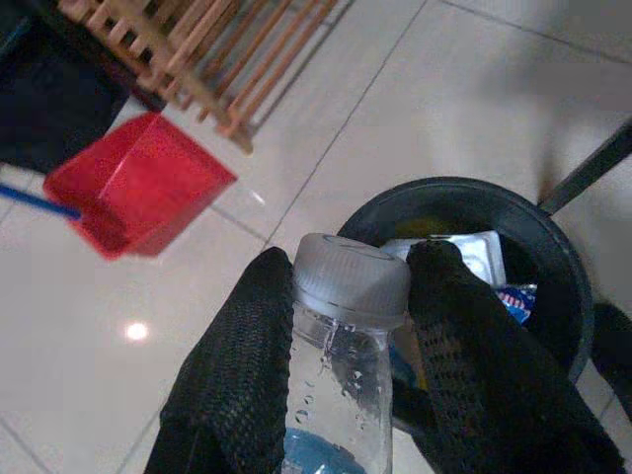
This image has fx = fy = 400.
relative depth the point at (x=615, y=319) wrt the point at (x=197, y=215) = -19.6 centimeters
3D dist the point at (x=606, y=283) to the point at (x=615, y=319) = 5.3 centimeters
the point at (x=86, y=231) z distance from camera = 68.2 centimeters
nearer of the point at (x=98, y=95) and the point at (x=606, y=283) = the point at (x=606, y=283)
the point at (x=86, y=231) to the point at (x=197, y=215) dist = 18.7 centimeters
